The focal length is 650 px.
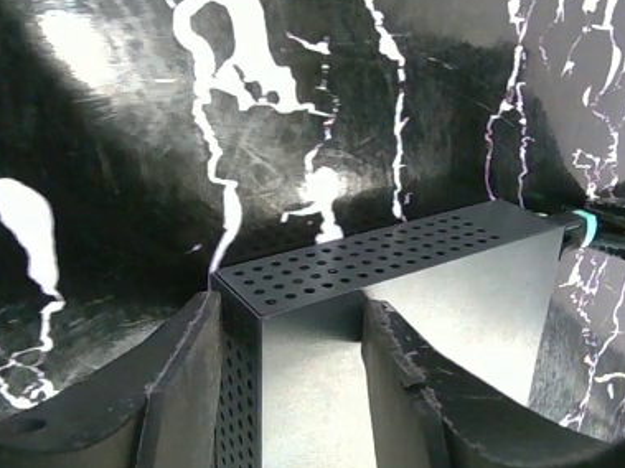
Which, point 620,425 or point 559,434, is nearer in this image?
point 559,434

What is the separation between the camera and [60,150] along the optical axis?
0.12 meters

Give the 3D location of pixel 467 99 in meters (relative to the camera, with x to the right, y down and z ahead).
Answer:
(0.043, -0.037, 0.179)

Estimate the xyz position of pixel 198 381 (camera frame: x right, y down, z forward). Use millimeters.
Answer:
(-20, 26, 113)

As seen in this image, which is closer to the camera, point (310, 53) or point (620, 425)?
point (310, 53)

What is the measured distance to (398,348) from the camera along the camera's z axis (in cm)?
11.2

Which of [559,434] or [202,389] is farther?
[202,389]

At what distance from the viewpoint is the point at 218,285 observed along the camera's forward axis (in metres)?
0.15

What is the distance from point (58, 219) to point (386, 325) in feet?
0.23

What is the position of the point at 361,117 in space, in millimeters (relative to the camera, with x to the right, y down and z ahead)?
(12, -29, 161)

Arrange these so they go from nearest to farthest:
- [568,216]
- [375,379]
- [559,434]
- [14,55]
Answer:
[559,434] < [14,55] < [375,379] < [568,216]

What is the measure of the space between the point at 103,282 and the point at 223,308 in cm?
2.7

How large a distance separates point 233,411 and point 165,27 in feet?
0.29

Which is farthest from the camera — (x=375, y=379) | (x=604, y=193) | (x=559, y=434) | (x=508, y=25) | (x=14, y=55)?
(x=604, y=193)

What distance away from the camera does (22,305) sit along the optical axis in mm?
130

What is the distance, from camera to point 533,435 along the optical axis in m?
0.07

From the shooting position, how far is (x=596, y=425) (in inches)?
12.07

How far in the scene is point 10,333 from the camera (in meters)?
0.13

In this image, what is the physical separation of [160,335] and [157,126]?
4.4 centimetres

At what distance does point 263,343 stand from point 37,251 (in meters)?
0.05

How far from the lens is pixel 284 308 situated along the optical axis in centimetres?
13.6

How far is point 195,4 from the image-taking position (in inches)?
5.00

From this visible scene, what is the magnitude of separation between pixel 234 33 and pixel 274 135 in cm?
2.5
